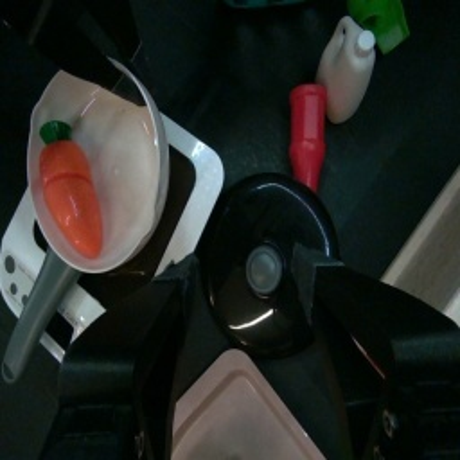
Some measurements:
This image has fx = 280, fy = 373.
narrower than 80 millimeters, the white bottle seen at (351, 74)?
yes
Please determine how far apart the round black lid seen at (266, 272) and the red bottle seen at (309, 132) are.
94 millimeters
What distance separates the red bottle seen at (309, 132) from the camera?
231 millimeters
